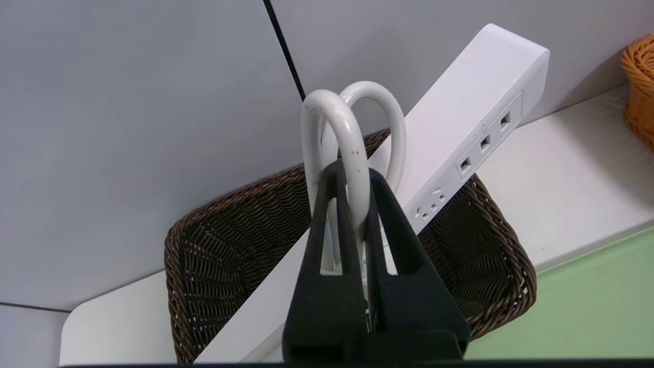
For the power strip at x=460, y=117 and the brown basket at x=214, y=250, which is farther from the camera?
the brown basket

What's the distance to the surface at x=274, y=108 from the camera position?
around 10.6 inches

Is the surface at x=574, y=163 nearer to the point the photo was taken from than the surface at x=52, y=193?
no

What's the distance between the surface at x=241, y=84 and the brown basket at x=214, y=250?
around 7.9 inches

